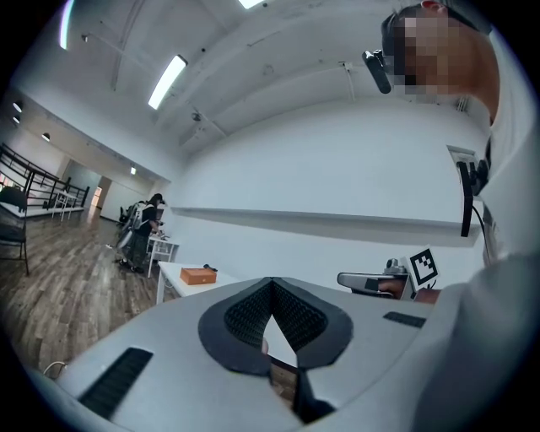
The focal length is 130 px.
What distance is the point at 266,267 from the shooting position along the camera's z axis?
121.0cm

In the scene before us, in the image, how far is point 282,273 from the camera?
3.670 ft

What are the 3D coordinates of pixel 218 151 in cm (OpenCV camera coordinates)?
(-100.4, -124.2, 218.9)

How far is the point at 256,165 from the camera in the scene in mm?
1511

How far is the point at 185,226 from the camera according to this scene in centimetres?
225.1

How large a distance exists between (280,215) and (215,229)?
1.026 meters

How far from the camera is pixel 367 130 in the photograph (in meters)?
0.944

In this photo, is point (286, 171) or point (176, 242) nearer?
point (286, 171)

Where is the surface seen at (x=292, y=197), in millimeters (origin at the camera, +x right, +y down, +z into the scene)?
(190, -171, 1129)

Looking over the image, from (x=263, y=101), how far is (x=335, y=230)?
2.020m

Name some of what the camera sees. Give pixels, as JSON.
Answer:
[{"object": "person", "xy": [143, 229]}]

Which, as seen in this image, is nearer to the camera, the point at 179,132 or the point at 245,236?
the point at 245,236

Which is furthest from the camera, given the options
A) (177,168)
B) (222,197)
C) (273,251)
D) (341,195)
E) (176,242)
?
(177,168)

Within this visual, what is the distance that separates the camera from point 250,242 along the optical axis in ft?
4.558

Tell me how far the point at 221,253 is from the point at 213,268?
1.083 ft

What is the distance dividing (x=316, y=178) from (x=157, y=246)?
9.194 ft

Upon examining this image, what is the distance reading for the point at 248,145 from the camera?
1752 millimetres

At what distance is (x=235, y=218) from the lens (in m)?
1.607
